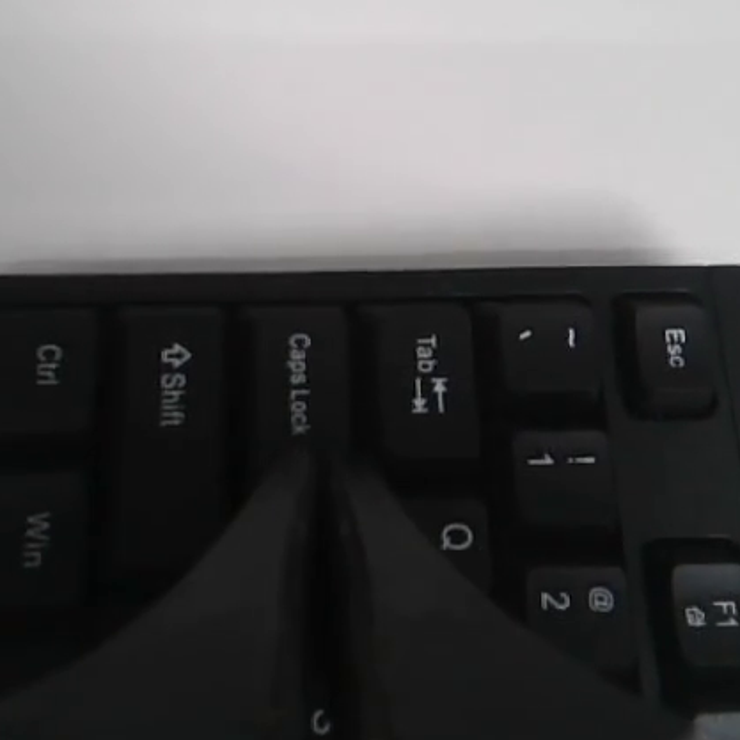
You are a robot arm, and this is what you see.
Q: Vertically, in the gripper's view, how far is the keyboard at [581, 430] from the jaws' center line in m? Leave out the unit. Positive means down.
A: -0.011
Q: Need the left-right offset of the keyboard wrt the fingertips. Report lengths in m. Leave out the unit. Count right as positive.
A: 0.039
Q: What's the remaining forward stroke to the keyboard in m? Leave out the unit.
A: 0.016
